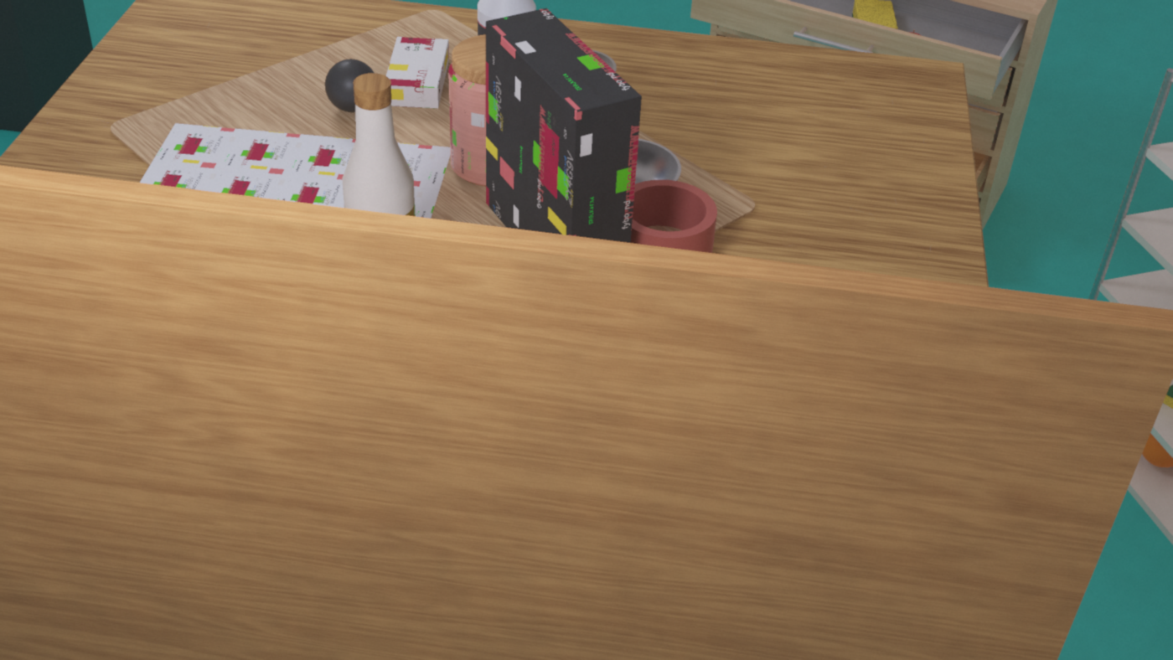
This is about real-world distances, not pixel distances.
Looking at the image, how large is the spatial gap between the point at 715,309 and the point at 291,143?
2.556 ft

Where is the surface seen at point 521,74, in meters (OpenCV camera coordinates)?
(-0.057, -0.226, 1.255)

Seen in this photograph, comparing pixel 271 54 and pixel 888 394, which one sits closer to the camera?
pixel 888 394

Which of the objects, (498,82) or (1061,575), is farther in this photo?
(498,82)

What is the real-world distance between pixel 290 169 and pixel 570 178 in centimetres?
37.0

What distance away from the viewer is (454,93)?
4.562 ft

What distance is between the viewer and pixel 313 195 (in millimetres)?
1420

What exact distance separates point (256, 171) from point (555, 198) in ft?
1.186

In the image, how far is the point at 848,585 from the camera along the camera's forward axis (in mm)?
972

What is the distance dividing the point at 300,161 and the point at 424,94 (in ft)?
0.541

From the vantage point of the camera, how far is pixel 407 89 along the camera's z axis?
1.542m

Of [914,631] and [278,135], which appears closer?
[914,631]

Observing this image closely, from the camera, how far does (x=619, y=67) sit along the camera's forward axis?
1.650m

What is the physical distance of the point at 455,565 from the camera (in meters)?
1.020

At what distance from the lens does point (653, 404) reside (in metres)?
0.893

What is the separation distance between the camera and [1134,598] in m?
2.246

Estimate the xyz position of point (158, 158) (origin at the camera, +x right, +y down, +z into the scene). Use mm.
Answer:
(-438, -176, 1459)
